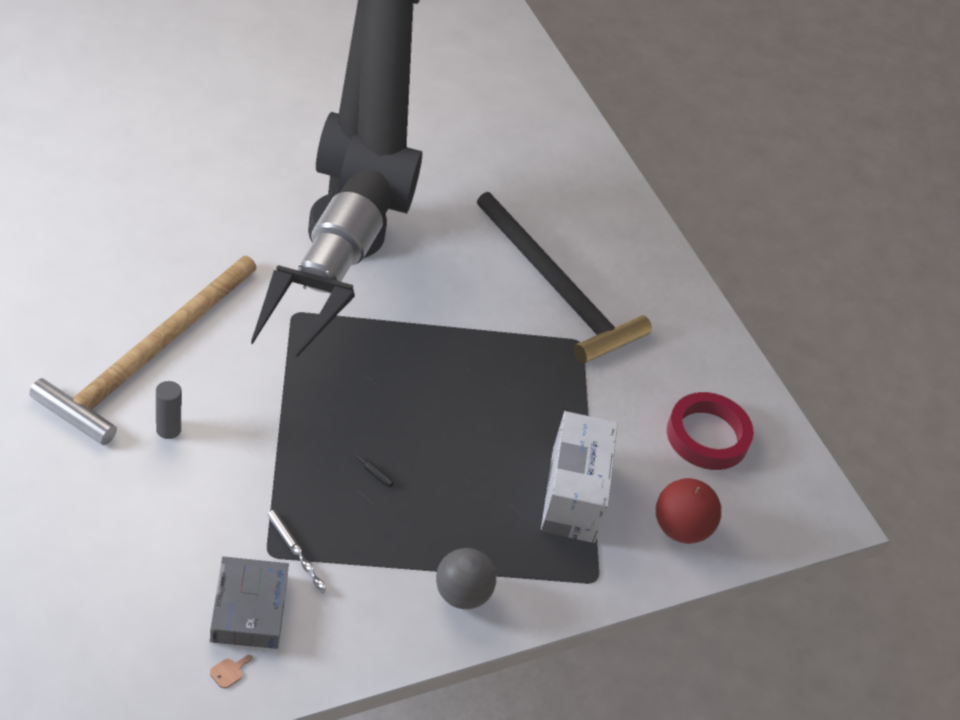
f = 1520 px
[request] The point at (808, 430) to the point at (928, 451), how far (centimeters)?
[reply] roughly 132cm
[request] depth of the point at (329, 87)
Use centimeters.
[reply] roughly 223cm
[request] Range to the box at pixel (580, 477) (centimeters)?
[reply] roughly 173cm
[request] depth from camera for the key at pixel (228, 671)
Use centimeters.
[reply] roughly 158cm
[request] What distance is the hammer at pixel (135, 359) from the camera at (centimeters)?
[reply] roughly 181cm
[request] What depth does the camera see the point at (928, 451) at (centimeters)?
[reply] roughly 315cm
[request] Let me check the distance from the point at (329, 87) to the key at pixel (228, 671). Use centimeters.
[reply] roughly 98cm
